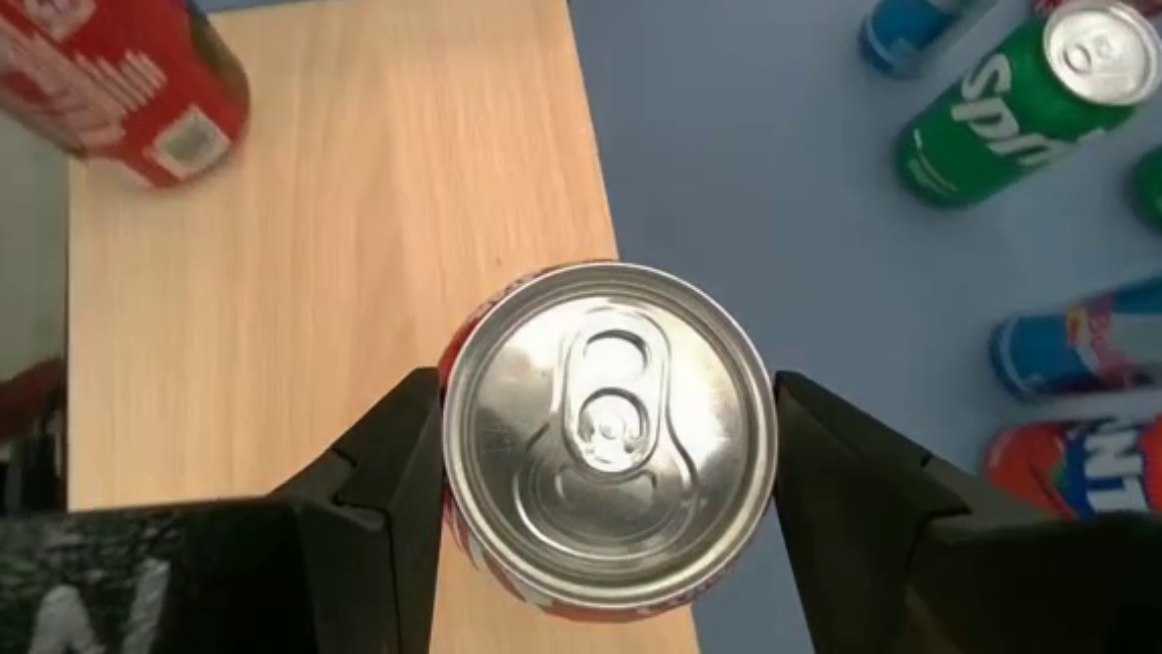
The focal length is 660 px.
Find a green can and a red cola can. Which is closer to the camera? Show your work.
Green can: at (1053, 90), depth ~ 29.2 cm
Red cola can: at (612, 412), depth ~ 9.3 cm
Depths: 9.3 < 29.2
Closer to the camera: red cola can
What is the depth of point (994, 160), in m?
0.340
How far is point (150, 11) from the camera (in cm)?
17.6
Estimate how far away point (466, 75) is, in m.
0.253
